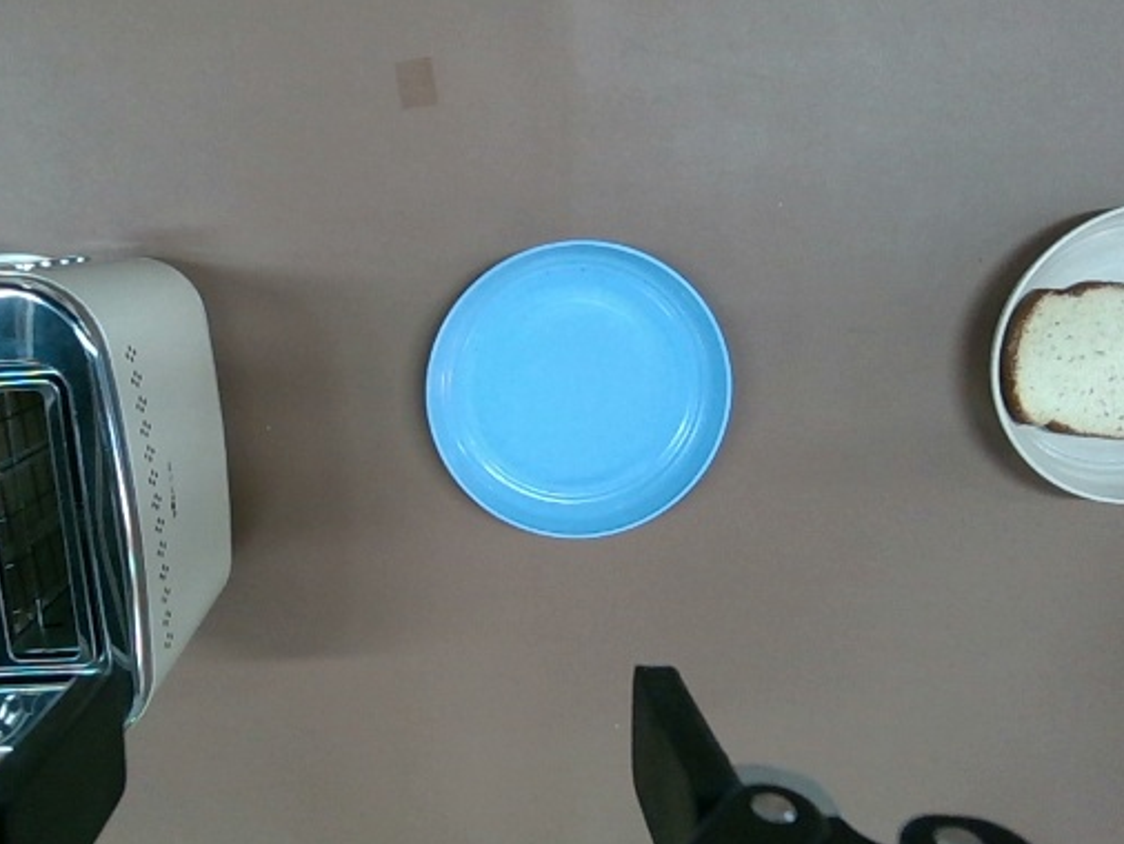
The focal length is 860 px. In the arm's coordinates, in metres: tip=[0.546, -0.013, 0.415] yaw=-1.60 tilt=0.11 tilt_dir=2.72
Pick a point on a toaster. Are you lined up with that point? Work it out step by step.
Toaster: pixel (63, 372)
Spot straight below the gripper: (447, 339)
Gap right in the picture ≈ -0.176 m
Gap up in the picture ≈ 0.015 m (as if seen from straight overhead; perspective puts the point's pixel below the landing spot)
Picture right, in the arm's axes = (cos(yaw), sin(yaw)) = (cos(-1.60), sin(-1.60)) = (-0.029, -1.000)
Picture up, in the arm's axes = (-sin(yaw), cos(yaw)) = (1.000, -0.029)
Move = gap right · picture right + gap up · picture up = -0.176 · (-0.029, -1.000) + 0.015 · (1.000, -0.029) = (0.020, 0.176) m
New position = tip + move = (0.546, -0.013) + (0.020, 0.176) = (0.566, 0.163) m
Length of the move = √(0.020² + 0.176²) = 0.177 m
Lined up (within 0.02 m)? 0.177 ≥ 0.02, so no
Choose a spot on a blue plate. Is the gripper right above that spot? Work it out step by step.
Blue plate: pixel (580, 367)
Spot straight below the gripper: (447, 339)
Gap right in the picture ≈ 0.088 m
Gap up in the picture ≈ -0.022 m
Picture right, in the arm's axes = (cos(yaw), sin(yaw)) = (cos(-1.60), sin(-1.60)) = (-0.029, -1.000)
Picture up, in the arm's axes = (-sin(yaw), cos(yaw)) = (1.000, -0.029)
Move = gap right · picture right + gap up · picture up = 0.088 · (-0.029, -1.000) + (-0.022) · (1.000, -0.029) = (-0.025, -0.087) m
New position = tip + move = (0.546, -0.013) + (-0.025, -0.087) = (0.521, -0.100) m
Length of the move = √((-0.025)² + (-0.087)²) = 0.091 m
Lined up (within 0.02 m)? 0.091 ≥ 0.02, so no
